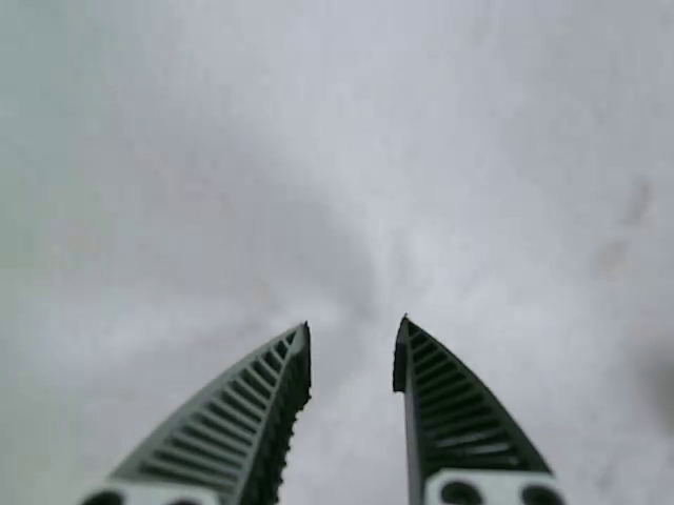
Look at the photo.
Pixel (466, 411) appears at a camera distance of 0.093 meters.
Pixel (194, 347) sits 0.138 meters from the camera.
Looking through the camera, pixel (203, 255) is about 0.134 meters away.
